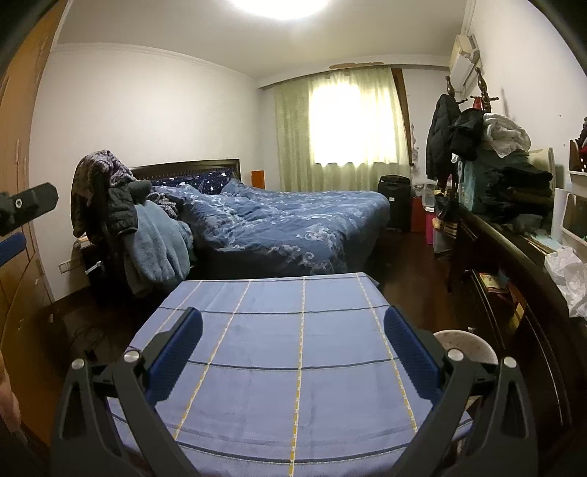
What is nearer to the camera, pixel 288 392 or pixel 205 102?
pixel 288 392

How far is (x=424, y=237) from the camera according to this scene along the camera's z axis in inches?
100.02

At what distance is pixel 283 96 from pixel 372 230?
3066mm

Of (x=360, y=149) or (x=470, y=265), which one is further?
(x=360, y=149)

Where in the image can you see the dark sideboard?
(513, 256)

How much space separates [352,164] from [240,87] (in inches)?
85.38

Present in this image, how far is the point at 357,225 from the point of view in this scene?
1.05m

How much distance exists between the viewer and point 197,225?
95.4 cm

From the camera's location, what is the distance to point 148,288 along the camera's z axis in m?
0.72

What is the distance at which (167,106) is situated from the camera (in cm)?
191.9

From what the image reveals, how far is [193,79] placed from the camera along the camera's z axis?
2.11 metres

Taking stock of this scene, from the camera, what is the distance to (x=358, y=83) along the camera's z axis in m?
2.60

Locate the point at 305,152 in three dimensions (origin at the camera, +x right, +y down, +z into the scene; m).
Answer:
(0.165, -1.449, 3.353)

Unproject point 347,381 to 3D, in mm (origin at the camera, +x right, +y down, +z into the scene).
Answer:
(81, 209, 291)

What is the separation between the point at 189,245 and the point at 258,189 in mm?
2068

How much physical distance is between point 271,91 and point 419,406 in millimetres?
4206

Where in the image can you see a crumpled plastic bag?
[567, 275]

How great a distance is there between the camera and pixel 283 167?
3616 millimetres

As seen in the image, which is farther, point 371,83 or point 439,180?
point 371,83

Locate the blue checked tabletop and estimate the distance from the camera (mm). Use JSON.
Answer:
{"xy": [294, 330], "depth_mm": 425}
